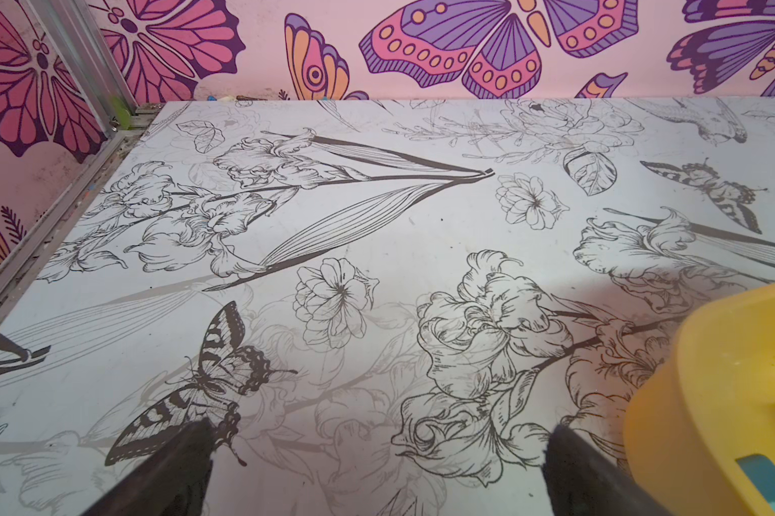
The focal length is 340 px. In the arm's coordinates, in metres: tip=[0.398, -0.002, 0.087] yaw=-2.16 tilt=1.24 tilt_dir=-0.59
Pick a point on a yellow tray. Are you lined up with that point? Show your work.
Yellow tray: at (767, 384)
Going straight down, the gripper lands at: (386, 505)
Error right in the picture ≈ 0.204 m
Error up in the picture ≈ 0.049 m
Picture right, in the arm's axes = (cos(yaw), sin(yaw)) = (cos(-2.16), sin(-2.16)) = (-0.556, -0.831)
Picture up, in the arm's axes = (-sin(yaw), cos(yaw)) = (0.831, -0.556)
Move = error right × picture right + error up × picture up = 0.204 × (-0.556, -0.831) + 0.049 × (0.831, -0.556) = (-0.073, -0.197) m
New position = tip + move = (0.398, -0.002) + (-0.073, -0.197) = (0.325, -0.199) m
Distance to move = √((-0.073)² + (-0.197)²) = 0.210 m
Lined up (within 0.02 m)? 0.210 ≥ 0.02, so no
